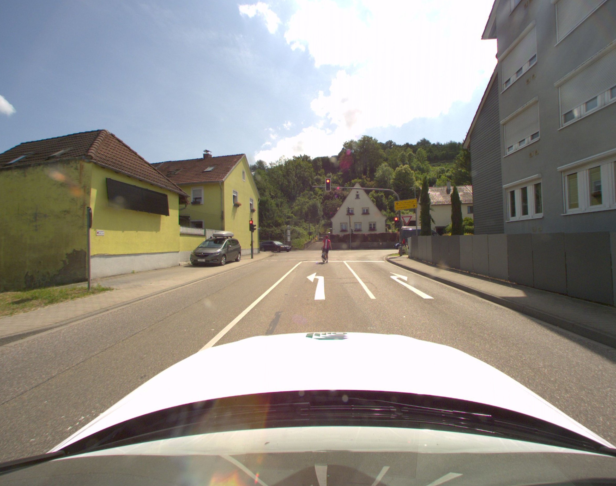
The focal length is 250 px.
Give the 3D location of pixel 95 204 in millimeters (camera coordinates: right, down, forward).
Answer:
(-8029, -1459, 10130)

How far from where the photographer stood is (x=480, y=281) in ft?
24.4

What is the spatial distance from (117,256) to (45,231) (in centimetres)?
262

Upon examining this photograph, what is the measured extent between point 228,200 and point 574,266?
68.5 feet

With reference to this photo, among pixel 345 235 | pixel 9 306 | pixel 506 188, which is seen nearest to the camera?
pixel 9 306

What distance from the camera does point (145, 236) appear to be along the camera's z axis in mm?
12529

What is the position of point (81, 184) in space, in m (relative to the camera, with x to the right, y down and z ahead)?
(-8.53, -2.19, 10.08)

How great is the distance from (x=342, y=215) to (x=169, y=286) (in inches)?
1540

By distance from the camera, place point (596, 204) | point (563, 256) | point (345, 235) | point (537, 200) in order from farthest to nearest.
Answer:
point (345, 235) > point (537, 200) > point (596, 204) > point (563, 256)

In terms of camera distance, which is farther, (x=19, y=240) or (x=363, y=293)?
(x=19, y=240)

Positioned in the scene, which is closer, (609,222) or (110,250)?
(609,222)

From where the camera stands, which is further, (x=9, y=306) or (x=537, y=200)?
(x=537, y=200)

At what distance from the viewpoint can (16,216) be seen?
11.2 meters

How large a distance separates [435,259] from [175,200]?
1439 centimetres

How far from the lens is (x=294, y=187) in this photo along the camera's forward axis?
78718 mm

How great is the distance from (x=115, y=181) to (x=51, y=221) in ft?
8.92

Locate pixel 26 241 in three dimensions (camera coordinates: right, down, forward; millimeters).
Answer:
(-11349, -91, 10996)

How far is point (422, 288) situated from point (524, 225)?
536 cm

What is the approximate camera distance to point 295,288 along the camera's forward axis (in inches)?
297

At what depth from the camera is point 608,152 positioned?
232 inches

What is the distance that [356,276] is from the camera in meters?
9.42

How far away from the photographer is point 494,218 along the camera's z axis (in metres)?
12.5

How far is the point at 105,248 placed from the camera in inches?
414
